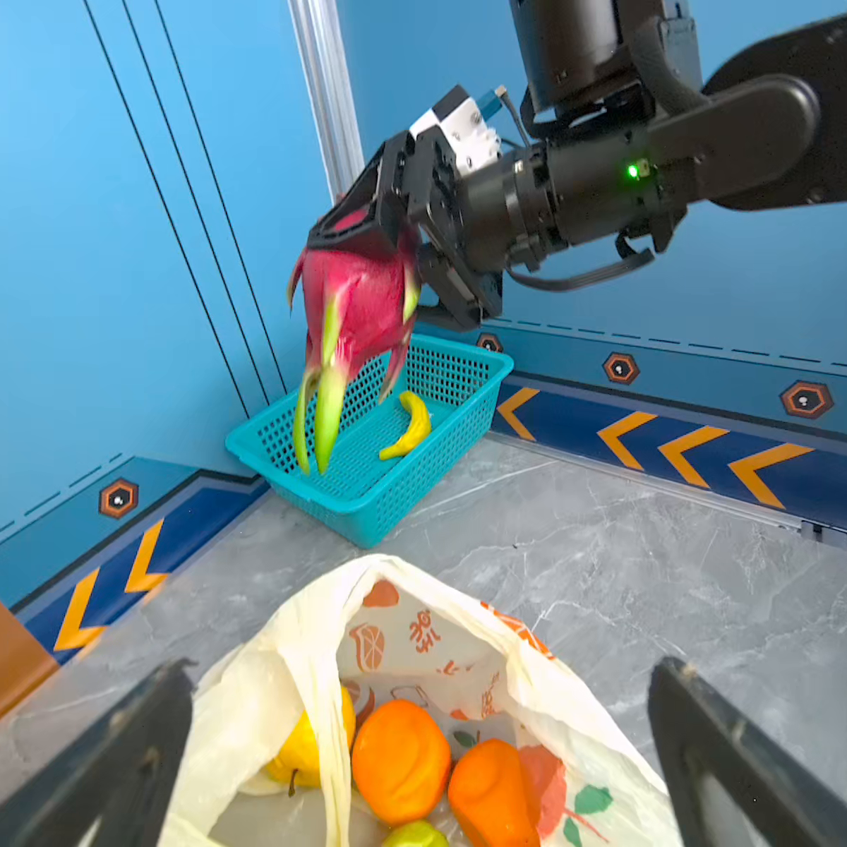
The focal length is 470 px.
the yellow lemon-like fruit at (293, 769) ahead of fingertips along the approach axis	0.15 m
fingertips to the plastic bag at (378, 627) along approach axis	0.18 m
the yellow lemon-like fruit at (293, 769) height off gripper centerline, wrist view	0.30 m down
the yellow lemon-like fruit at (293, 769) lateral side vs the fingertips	left
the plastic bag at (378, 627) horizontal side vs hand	left
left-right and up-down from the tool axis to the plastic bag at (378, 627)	0.03 m left, 0.19 m down
